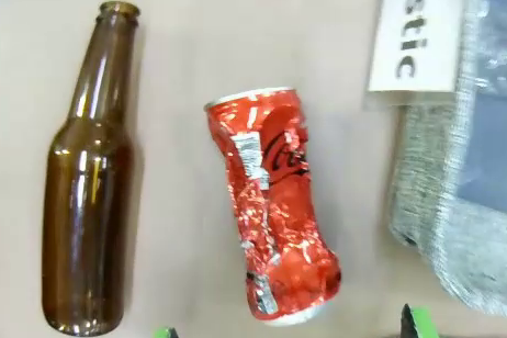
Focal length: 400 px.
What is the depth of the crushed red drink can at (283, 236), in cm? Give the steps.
Real span ~ 12.1 cm
Edges: (251, 91), (302, 322)
Span in pixels = sqrt((302 - 251)**2 + (322 - 91)**2) = 237 px
Depth = focal length * real span / span in pixels = 400 * 12.1 / 237 = 20.4 cm
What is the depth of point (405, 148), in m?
0.221
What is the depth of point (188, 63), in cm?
22.8
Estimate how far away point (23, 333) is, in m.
0.261
